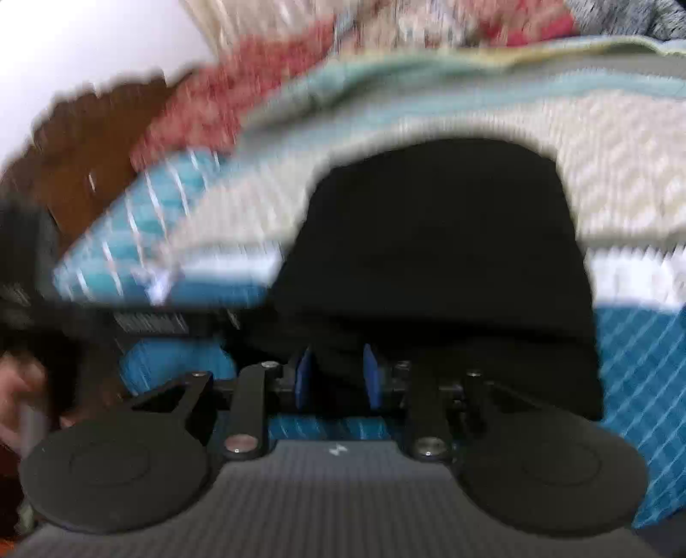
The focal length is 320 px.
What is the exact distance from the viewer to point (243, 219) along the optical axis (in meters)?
0.517

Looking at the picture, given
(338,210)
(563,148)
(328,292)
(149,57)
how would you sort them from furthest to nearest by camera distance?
1. (149,57)
2. (563,148)
3. (338,210)
4. (328,292)

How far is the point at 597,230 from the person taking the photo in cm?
18.1

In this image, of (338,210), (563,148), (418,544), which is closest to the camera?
(418,544)

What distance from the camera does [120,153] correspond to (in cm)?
89.5

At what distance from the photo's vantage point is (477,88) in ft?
1.503

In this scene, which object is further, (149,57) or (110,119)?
(149,57)

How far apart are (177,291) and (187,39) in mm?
1458

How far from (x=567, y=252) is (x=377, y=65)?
0.657 metres

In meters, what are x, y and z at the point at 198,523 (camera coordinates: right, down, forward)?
(-0.021, 0.037, 0.035)

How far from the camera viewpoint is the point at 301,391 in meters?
0.089

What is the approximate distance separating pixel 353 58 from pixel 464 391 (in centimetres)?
80.8

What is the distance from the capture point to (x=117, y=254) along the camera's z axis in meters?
0.631

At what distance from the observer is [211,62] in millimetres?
1271

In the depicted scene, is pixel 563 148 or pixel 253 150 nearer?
pixel 563 148

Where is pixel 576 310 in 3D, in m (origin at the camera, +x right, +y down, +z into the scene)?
(0.117, 0.016, 0.124)

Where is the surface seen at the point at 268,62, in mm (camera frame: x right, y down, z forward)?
(-250, -793, 966)

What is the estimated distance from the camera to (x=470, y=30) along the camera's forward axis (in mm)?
485

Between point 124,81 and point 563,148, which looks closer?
point 563,148

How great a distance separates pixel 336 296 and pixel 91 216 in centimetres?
106.4

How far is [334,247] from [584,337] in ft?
0.501

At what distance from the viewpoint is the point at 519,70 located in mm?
438

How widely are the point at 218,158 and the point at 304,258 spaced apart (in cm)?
82.9
